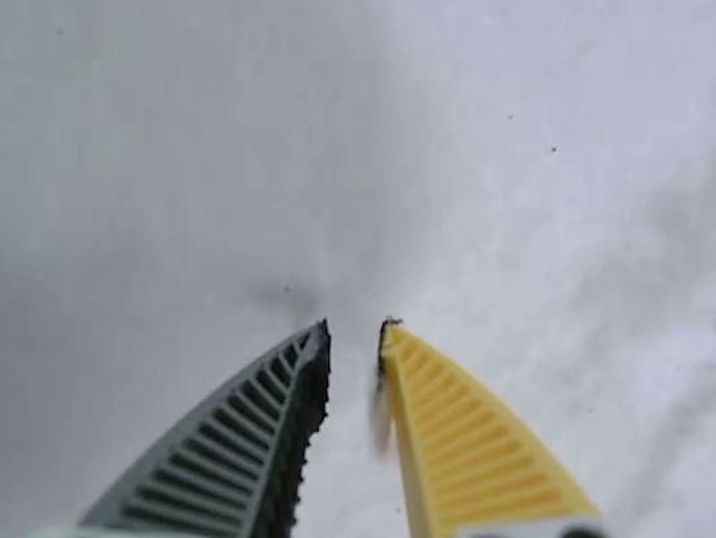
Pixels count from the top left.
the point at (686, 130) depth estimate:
5.4 inches
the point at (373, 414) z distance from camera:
5.6 inches
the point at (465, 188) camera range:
5.4 inches
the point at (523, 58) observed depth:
5.3 inches
